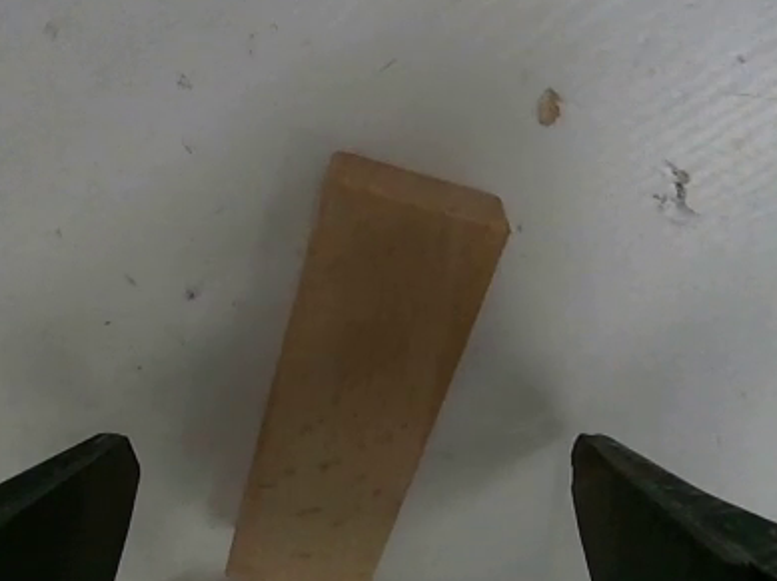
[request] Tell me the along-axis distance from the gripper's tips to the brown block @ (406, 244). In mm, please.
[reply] Approximately 9 millimeters.
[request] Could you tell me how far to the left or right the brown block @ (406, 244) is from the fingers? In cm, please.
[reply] Right 1.0 centimeters.
